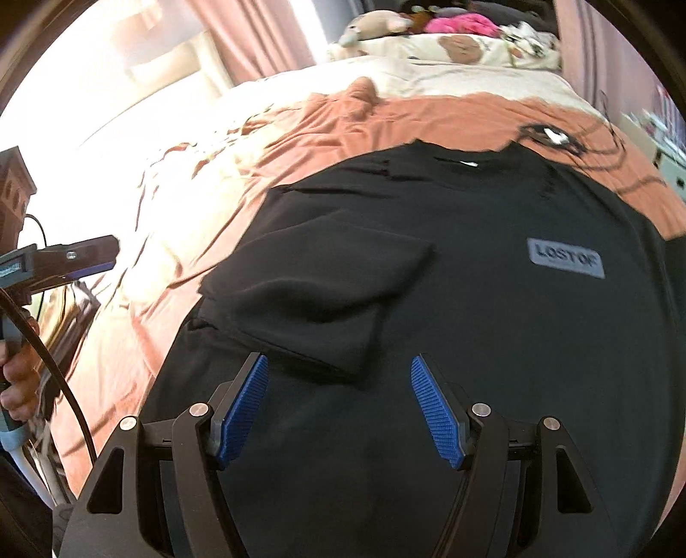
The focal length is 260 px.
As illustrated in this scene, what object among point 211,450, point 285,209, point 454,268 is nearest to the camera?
point 211,450

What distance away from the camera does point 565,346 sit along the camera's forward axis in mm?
178

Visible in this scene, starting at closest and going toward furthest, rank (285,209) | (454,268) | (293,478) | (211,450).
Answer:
(211,450) < (293,478) < (454,268) < (285,209)

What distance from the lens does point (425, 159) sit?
0.352 m

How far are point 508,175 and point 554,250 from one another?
0.136 metres

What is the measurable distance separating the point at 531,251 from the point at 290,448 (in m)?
0.311

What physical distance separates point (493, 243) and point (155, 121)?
154.0cm

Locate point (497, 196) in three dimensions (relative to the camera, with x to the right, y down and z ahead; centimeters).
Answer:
(20.2, -12.0, 29.1)

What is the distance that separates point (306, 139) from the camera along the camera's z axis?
49.9 cm

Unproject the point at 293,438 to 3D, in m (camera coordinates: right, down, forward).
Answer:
(-0.041, 0.129, 0.204)

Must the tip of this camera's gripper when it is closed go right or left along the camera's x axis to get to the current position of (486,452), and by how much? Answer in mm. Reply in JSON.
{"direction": "right", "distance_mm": 37}

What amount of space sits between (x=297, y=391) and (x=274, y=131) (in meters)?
0.694

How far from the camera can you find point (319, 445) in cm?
19.8

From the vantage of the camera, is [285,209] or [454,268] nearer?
[454,268]

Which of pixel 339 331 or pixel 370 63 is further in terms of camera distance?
pixel 370 63

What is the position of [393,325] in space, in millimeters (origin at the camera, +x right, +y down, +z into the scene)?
(48, 33, 243)

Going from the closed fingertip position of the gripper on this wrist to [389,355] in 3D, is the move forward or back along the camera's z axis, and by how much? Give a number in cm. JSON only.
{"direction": "forward", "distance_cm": 10.2}

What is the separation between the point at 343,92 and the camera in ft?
1.951

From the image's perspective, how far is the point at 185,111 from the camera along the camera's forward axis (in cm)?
108.4

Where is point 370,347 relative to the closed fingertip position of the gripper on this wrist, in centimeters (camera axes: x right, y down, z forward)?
(2.4, 1.5, 10.0)

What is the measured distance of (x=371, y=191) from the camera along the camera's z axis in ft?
1.164

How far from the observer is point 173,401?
24.1 centimetres

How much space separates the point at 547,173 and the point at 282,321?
0.393 metres

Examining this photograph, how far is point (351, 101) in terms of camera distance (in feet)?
1.760

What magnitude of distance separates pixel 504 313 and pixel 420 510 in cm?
18.6

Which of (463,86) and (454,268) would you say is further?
(463,86)

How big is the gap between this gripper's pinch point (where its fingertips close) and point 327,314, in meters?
0.110
